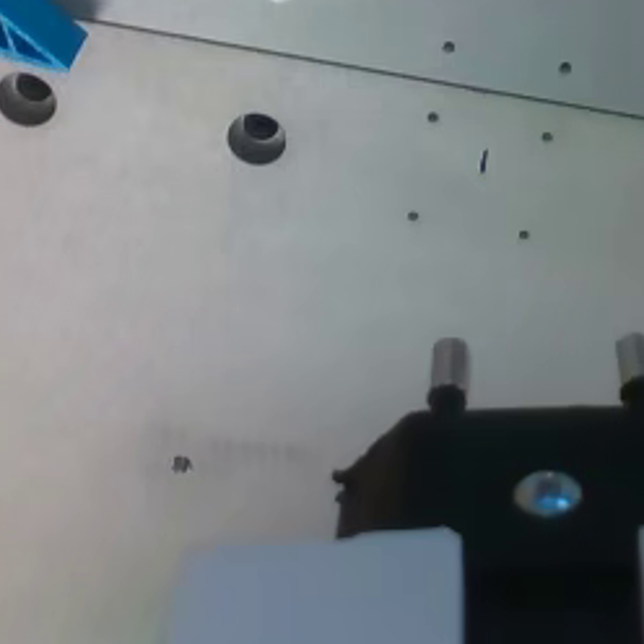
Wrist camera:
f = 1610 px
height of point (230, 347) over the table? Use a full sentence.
Measured up from the table, point (230, 347) is at 0.0 cm.
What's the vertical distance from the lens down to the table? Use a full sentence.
The camera is 43.4 cm above the table.
